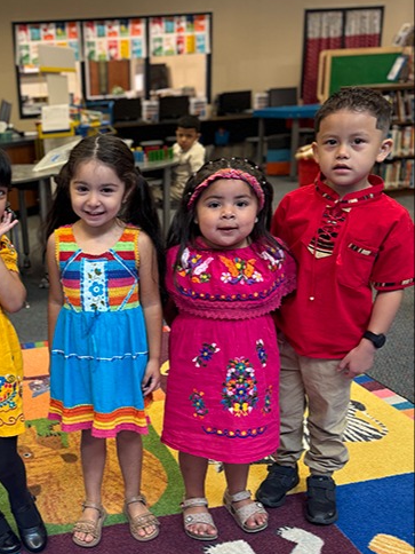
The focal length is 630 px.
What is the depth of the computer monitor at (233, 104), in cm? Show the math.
Opposite edges: (215, 104), (252, 100)
Physical span ≈ 43.2 cm
Apparent span = √((252 − 215)² + (104 − 100)²) = 37 px
Depth = focal length × physical span / apparent span = 630 × 43.2 / 37 = 735.6 cm
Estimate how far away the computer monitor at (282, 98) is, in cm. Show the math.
Opposite edges: (267, 98), (297, 96)
Physical span ≈ 35.5 cm
Apparent span = √((297 − 267)² + (98 − 96)²) = 30 px
Depth = focal length × physical span / apparent span = 630 × 35.5 / 30 = 745.5 cm
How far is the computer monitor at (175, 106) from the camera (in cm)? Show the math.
Opposite edges: (158, 108), (189, 108)
Physical span ≈ 34.3 cm
Apparent span = 189 − 158 = 31 px
Depth = focal length × physical span / apparent span = 630 × 34.3 / 31 = 697.1 cm
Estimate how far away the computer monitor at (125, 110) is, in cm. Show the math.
Opposite edges: (112, 110), (142, 110)
Physical span ≈ 32.1 cm
Apparent span = 142 − 112 = 30 px
Depth = focal length × physical span / apparent span = 630 × 32.1 / 30 = 674.1 cm
